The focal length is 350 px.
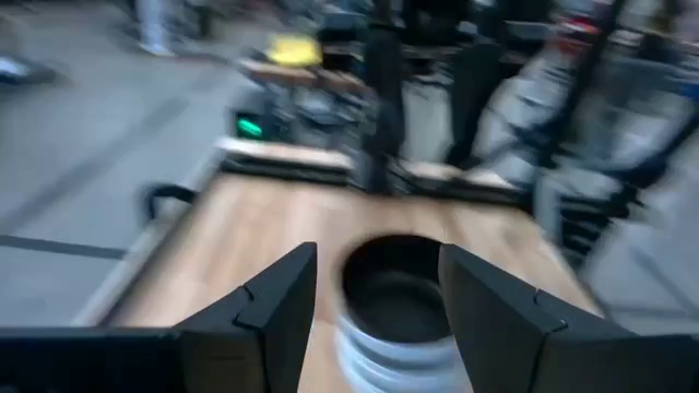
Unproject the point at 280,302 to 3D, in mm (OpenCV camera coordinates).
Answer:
(-14, 20, 68)

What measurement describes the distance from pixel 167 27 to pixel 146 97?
186.3cm

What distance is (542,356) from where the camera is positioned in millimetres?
60

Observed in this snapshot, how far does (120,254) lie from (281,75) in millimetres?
1208

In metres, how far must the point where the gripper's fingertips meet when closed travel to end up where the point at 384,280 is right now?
0.34

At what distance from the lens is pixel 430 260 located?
439mm

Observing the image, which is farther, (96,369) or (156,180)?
(156,180)

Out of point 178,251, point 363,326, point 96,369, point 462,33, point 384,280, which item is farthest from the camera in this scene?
point 178,251

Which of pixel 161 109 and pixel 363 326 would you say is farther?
pixel 161 109

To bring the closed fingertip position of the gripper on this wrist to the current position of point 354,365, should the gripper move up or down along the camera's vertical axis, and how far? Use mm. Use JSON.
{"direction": "down", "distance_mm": 142}

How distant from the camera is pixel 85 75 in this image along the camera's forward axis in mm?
3840

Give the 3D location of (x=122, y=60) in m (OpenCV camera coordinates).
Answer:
(-2.914, -1.772, 4.453)

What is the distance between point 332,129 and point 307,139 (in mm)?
198

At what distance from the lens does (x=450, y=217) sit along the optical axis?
792mm

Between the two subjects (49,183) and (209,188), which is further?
(49,183)

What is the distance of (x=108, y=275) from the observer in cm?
164.5

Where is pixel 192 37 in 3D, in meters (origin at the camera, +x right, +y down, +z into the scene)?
(-2.328, -2.373, 5.133)

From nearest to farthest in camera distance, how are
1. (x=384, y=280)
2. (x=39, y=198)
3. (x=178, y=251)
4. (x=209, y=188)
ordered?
(x=384, y=280) < (x=178, y=251) < (x=209, y=188) < (x=39, y=198)

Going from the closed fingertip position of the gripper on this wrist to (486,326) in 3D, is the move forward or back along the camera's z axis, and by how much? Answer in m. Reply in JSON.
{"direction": "back", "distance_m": 0.032}

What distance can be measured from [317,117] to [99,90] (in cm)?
268.2

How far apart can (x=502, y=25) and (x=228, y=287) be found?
0.48 metres

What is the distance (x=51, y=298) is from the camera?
4.927 feet

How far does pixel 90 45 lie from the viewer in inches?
185.02

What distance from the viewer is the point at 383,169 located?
0.81m

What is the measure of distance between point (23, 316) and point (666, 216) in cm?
417.6

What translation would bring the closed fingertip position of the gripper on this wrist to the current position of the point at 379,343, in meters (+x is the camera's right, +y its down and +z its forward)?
(0.015, 0.111, 0.210)

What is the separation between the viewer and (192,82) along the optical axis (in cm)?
424.2
